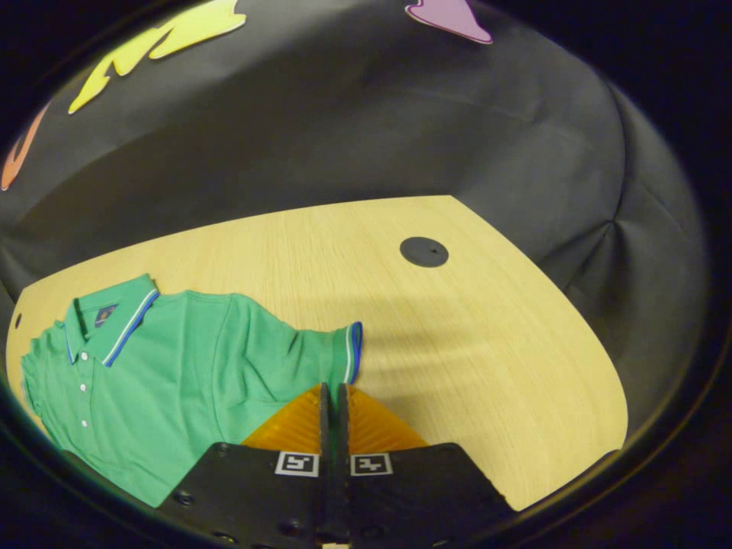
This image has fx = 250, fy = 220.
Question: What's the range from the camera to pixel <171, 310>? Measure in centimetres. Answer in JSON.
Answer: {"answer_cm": 17.6}

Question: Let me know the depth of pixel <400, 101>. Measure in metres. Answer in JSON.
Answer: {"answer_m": 0.244}

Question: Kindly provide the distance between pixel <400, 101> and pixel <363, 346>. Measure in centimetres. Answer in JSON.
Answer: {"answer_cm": 33.7}

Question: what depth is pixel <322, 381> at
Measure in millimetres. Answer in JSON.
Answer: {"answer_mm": 152}

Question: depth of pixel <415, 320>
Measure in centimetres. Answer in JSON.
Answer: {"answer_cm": 20.1}

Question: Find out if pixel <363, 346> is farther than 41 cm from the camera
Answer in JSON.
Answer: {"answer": false}

